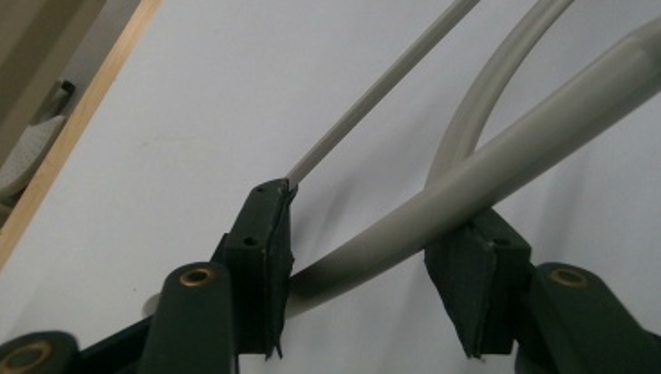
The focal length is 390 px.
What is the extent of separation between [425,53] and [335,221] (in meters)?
0.091

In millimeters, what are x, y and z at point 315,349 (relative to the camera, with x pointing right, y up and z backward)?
(-6, -67, -161)

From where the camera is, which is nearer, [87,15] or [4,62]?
[4,62]

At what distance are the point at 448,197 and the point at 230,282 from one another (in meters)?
0.045

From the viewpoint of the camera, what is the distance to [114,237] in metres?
0.252

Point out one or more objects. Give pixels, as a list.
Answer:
- hanger (481, 165)

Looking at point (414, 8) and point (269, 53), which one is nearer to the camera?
point (414, 8)

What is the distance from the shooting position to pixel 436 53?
192 mm

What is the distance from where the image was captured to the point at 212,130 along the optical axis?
0.249 meters

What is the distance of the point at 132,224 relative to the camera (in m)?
0.249

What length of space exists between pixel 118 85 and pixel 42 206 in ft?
0.387

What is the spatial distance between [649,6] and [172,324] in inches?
7.72

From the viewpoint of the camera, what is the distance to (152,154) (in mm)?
269

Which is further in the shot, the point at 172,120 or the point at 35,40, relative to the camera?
the point at 35,40

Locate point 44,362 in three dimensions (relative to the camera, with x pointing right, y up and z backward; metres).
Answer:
(-0.040, -0.024, -0.053)

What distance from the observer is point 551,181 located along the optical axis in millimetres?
145

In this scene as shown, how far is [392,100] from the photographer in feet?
0.631

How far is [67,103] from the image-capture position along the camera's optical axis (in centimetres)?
173.3
